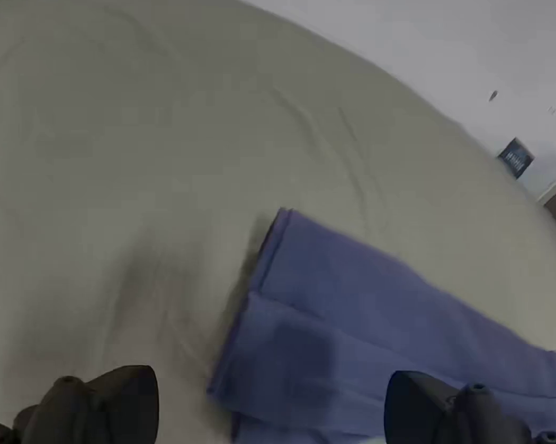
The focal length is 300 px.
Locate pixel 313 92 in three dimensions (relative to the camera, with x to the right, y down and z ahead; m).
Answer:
(0.049, -0.182, 0.396)

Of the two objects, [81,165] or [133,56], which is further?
[133,56]

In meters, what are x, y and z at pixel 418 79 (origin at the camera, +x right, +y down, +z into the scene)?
(0.494, -0.513, 0.918)

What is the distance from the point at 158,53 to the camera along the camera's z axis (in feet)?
0.961

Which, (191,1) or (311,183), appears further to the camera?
(191,1)

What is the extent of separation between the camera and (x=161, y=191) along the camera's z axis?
0.618 feet

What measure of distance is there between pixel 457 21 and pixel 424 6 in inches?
5.02

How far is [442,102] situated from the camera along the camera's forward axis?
3.146 feet

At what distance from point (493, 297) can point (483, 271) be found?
0.128 ft

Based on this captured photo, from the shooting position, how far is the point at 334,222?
0.243 metres

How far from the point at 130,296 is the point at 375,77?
0.738m

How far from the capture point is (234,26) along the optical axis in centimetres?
46.4

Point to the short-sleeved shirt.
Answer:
(369, 330)

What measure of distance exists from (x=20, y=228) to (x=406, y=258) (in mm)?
299

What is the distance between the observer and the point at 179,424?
11.6 cm

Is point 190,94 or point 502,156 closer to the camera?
point 190,94

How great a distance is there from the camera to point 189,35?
0.360 meters

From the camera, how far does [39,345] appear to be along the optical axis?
0.348 ft
